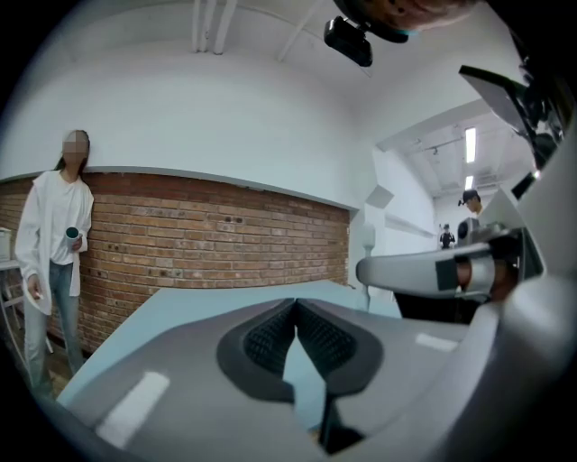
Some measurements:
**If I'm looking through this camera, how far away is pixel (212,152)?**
64.3 cm

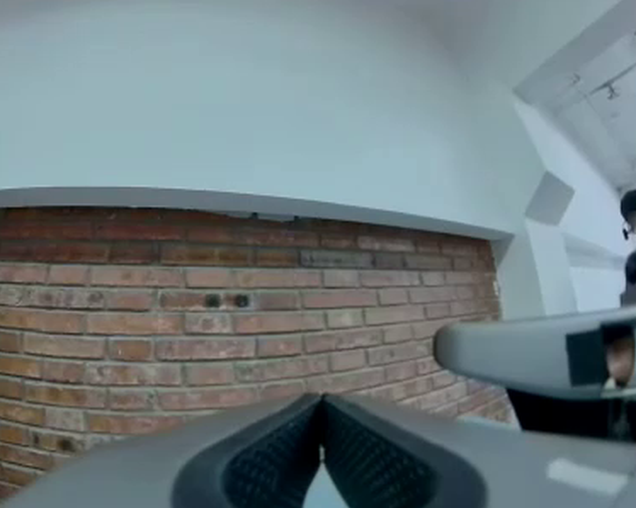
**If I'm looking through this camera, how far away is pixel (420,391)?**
69.2 cm

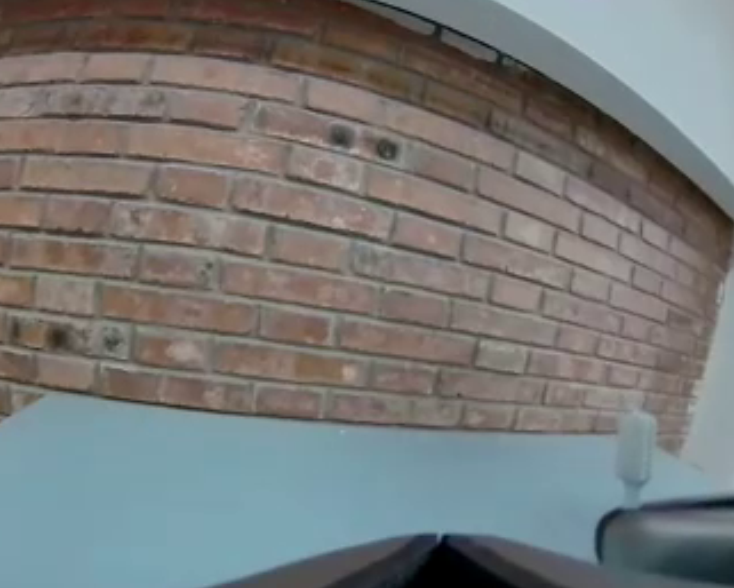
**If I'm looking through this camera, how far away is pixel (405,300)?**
53.1 cm

